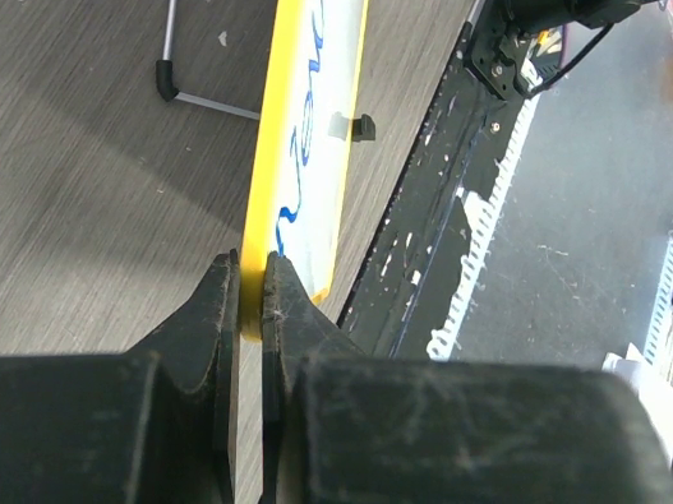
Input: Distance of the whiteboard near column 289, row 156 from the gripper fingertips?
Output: approx. 3.2 cm
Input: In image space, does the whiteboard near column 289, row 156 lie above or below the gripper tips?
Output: above
